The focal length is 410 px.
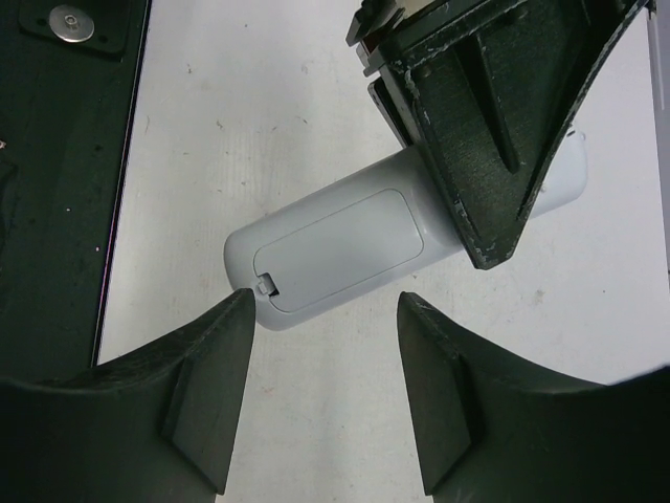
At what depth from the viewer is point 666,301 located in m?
0.578

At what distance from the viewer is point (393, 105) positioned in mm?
157

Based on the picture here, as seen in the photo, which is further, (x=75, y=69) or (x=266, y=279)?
(x=75, y=69)

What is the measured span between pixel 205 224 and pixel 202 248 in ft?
0.066

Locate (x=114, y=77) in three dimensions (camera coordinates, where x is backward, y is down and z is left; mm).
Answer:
(-324, -137, 173)

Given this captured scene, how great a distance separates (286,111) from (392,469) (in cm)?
34.1

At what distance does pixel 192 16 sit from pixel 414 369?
1.204ft

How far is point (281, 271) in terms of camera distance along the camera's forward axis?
0.150 m

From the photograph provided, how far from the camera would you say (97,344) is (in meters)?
0.295

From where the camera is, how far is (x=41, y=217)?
291 millimetres

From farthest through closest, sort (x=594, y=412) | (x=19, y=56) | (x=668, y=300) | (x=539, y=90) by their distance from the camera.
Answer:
1. (x=668, y=300)
2. (x=19, y=56)
3. (x=539, y=90)
4. (x=594, y=412)

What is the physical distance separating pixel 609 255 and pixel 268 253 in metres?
0.551

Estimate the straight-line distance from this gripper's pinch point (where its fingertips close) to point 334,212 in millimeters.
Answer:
33

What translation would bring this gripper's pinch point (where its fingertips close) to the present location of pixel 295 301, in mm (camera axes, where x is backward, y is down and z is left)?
(-3, 0, 11)

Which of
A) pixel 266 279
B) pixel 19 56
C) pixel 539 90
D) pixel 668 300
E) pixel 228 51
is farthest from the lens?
pixel 668 300

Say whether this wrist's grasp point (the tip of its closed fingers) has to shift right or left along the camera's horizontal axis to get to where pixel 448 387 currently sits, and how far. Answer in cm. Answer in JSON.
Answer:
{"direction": "right", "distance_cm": 2.7}

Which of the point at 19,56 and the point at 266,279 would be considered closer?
the point at 266,279

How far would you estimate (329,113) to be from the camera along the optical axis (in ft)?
1.308

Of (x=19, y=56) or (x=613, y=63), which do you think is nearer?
(x=19, y=56)

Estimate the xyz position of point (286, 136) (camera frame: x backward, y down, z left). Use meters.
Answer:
(-0.377, -0.103, 0.042)

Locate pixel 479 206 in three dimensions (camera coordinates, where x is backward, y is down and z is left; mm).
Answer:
(-138, -14, -49)

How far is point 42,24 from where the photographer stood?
0.304 metres

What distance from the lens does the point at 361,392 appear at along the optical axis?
1.213ft

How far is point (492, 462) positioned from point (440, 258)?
0.097 m

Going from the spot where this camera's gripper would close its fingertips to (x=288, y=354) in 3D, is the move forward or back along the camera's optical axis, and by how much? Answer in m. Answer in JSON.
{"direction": "forward", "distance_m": 0.199}

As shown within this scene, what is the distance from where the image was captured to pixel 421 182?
146mm

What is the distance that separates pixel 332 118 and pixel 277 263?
0.924 feet
